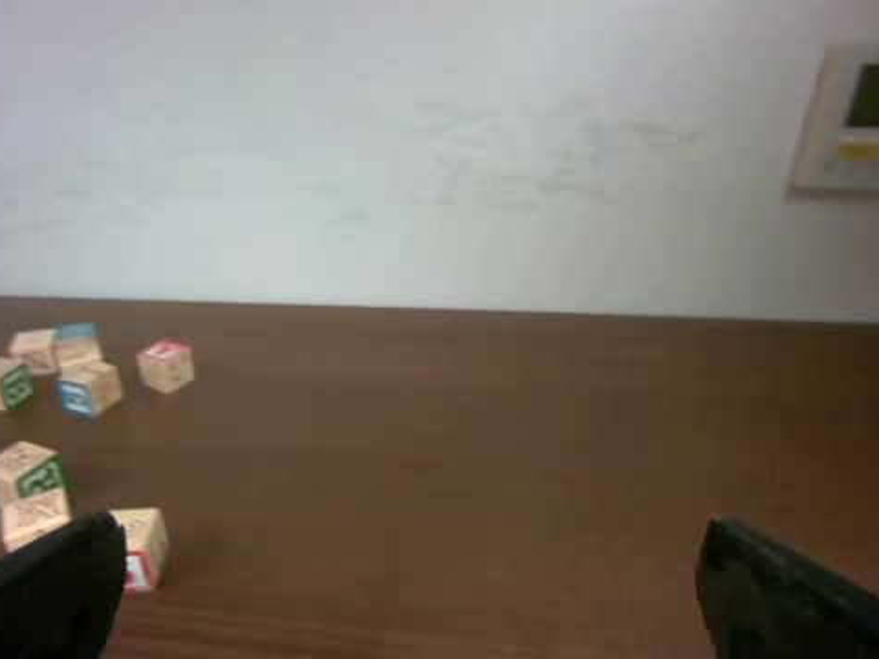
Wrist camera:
would 160mm of forward travel leave the gripper short of the pale block seen at 167,357
a: No
b: Yes
b
The pale block seen at 167,357, relative to the gripper: left side or right side?
a: right
b: left
b
